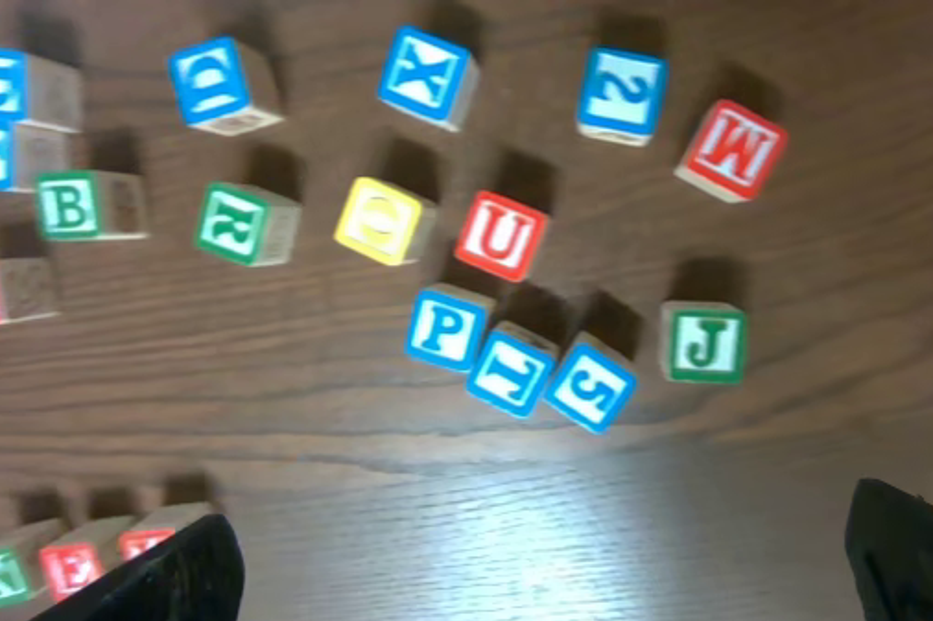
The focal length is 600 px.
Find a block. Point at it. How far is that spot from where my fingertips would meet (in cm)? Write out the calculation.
Where the fingertips would meet: pixel (521, 548), depth ≈ 9.5 cm
Block: pixel (736, 148), depth ≈ 23.1 cm
Forward = object depth − fingertip depth = 23.1 − 9.5 = 13.6 cm
Right of the fingertips ≈ 8.3 cm
Down from the fingertips ≈ -10.5 cm
Straight-line distance = √(forward² + right² + down²) = √(13.6² + 8.3² + (-10.5)²) = 19.1 cm
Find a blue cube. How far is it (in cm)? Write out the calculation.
Pixel: (622, 100)
Edges: (613, 140), (630, 53)
Span in pixels = √((630 − 613)² + (140 − 53)²) = 89 px
Real span ≈ 3.3 cm
Distance = focal length × real span / span in pixels = 600 × 3.3 / 89 = 22.2 cm
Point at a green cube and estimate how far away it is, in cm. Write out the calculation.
Pixel: (248, 223)
Edges: (238, 261), (257, 188)
Span in pixels = √((257 − 238)² + (261 − 188)²) = 75 px
Real span ≈ 3.3 cm
Distance = focal length × real span / span in pixels = 600 × 3.3 / 75 = 26.4 cm
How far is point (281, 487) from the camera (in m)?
0.31
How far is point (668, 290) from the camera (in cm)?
27.3
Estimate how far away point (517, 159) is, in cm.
27.1
